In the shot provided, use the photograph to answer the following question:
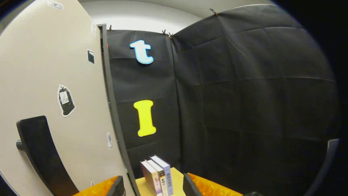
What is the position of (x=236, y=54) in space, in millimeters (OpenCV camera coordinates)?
(403, -335, 733)

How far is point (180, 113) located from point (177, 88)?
26.0cm

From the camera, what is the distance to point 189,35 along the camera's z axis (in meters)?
1.039

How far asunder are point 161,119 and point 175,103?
21.1 centimetres

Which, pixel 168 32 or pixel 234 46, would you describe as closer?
pixel 234 46

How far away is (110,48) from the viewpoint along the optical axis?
0.898 metres

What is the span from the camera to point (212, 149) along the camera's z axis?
3.047 feet

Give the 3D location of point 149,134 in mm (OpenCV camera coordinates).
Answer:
(-189, 329, 994)

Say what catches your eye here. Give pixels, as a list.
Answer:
- beige shoe cabinet door (51, 112)

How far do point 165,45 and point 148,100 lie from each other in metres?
0.643

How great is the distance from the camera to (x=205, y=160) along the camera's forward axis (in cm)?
97.6

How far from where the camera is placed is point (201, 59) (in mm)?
985

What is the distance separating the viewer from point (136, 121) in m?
0.947

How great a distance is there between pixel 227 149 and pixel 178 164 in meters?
0.545

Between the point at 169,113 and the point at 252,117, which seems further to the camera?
the point at 169,113

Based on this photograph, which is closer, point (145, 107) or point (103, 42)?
point (103, 42)

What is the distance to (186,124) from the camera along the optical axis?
1122mm

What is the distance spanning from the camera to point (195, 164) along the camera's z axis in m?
1.046
